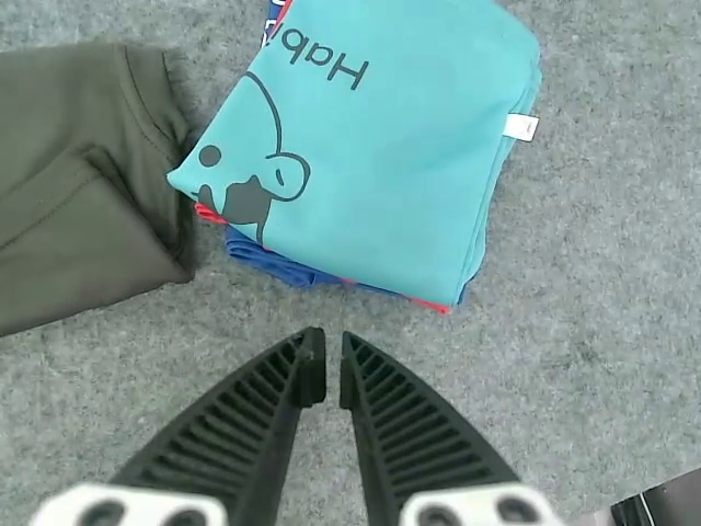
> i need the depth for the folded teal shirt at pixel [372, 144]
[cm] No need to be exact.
24 cm.
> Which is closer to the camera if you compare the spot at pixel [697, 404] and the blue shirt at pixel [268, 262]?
The blue shirt at pixel [268, 262].
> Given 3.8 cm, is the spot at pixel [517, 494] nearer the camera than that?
No.
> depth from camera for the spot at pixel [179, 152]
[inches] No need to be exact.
11 in.
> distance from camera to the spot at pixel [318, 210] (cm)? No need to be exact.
23 cm.
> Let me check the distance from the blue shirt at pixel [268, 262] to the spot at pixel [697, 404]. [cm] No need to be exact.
31 cm.
